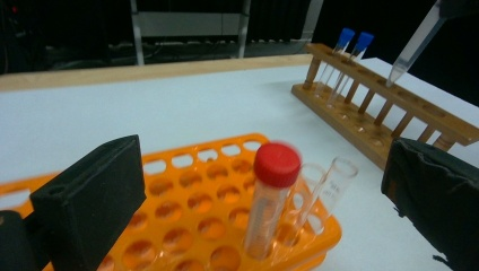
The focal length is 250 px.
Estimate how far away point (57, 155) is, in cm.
25.2
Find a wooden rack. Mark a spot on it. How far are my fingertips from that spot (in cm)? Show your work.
Where the fingertips would meet: at (260, 152), depth ≈ 11.4 cm
Wooden rack: at (362, 128), depth ≈ 34.4 cm
Ahead = object depth - fingertip depth = 34.4 - 11.4 = 23.0 cm
Right of the fingertips ≈ 16.3 cm
Down from the fingertips ≈ -1.9 cm
Straight-line distance = √(ahead² + right² + down²) = √(23.0² + 16.3² + (-1.9)²) = 28.3 cm
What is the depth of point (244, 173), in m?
0.21
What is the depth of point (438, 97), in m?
0.50
